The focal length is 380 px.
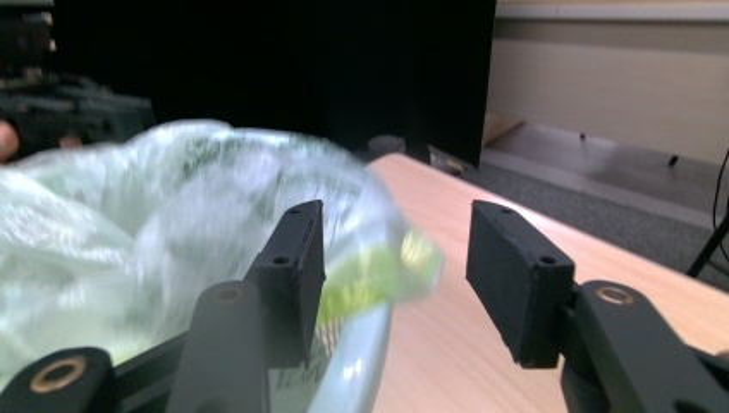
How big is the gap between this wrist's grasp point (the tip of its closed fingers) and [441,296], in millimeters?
338

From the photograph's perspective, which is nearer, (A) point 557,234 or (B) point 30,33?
(B) point 30,33

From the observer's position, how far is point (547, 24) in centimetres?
140.0

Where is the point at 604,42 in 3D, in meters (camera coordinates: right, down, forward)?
(0.832, -0.566, 1.283)

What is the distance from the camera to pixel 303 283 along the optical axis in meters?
0.077

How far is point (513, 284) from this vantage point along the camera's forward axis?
3.08 inches

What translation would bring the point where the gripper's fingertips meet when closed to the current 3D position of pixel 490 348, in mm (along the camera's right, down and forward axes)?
(115, 133, 252)

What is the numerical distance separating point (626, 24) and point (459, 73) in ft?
1.778

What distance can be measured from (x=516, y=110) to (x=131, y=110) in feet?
5.609

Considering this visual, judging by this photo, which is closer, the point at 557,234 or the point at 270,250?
the point at 270,250

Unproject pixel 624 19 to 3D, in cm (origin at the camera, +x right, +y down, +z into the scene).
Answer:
(85.0, -60.5, 120.7)

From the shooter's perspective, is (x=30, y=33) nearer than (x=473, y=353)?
Yes

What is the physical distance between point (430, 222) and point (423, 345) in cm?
20.0

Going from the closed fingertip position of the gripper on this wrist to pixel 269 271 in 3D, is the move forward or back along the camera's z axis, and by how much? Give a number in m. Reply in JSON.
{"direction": "back", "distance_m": 0.040}

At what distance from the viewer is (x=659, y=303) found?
377 millimetres

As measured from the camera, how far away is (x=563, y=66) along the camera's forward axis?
1.429 meters

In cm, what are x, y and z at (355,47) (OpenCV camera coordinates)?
(-3.6, -64.1, 150.9)

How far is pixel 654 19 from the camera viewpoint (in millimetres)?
1151

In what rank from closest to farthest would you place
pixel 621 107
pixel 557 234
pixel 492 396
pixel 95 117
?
pixel 95 117, pixel 492 396, pixel 557 234, pixel 621 107

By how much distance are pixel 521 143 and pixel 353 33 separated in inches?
42.19

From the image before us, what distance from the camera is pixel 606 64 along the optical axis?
4.314 ft

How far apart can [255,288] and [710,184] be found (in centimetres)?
198.4

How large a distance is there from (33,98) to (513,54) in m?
1.666

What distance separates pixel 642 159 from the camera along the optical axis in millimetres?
1694

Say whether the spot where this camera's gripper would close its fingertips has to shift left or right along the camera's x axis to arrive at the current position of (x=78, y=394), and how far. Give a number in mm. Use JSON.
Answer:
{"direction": "left", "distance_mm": 46}

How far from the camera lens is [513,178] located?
173.6 centimetres

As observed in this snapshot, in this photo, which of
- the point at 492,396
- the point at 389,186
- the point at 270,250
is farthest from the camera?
the point at 389,186
